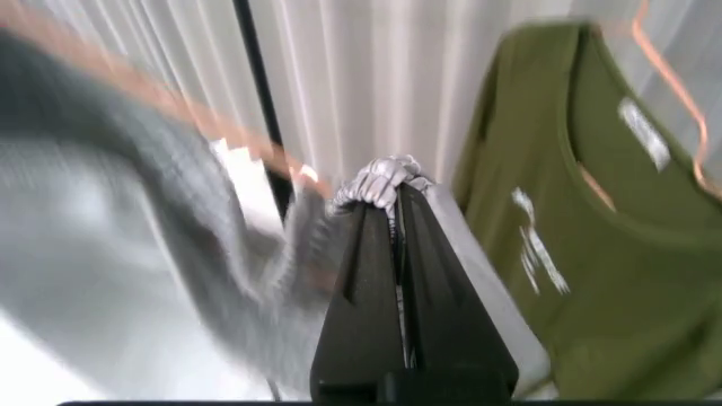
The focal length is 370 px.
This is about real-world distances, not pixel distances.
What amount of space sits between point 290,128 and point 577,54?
133.2cm

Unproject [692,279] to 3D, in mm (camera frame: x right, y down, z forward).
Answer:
(265, 63, 285)

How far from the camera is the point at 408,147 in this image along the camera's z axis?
1.317 m

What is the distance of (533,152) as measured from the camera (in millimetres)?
452

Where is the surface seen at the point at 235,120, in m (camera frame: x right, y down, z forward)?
(-0.565, -0.372, 1.690)

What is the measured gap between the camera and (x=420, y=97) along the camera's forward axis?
1162 mm

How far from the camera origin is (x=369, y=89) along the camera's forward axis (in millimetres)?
1254

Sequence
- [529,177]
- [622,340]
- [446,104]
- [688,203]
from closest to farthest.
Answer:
[688,203] < [622,340] < [529,177] < [446,104]

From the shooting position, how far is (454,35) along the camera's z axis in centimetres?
97.5

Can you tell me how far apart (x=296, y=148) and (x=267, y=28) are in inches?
20.55

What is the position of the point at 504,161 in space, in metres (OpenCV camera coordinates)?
(0.211, -0.055, 0.522)

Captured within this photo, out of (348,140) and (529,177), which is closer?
(529,177)

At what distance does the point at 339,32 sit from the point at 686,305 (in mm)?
1096

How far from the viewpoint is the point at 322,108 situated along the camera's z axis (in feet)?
4.656

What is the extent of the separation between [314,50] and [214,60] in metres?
0.514

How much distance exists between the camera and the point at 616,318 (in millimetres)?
360

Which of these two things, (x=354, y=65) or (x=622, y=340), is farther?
(x=354, y=65)

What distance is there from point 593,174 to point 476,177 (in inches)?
9.99

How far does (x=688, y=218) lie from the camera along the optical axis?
0.280 meters

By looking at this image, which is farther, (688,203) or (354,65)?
(354,65)

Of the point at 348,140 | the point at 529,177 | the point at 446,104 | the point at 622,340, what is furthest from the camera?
the point at 348,140

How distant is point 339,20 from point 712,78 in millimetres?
922

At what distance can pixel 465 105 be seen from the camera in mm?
1073
